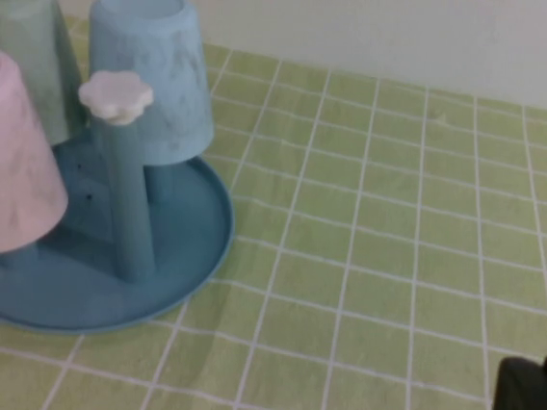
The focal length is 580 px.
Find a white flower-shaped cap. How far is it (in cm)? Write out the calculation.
Position in the image: (117, 96)
Edges: (94, 73), (138, 117)
Size in the image = √((138 - 94)² + (117 - 73)²) = 62 px
True size ≈ 3.1 cm
Distance = focal length × true size / size in the image = 580 × 3.1 / 62 = 29.0 cm
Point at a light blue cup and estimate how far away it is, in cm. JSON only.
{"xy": [148, 38], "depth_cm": 30.8}
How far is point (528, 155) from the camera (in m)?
0.536
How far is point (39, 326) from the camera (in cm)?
33.4
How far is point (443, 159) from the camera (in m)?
0.513
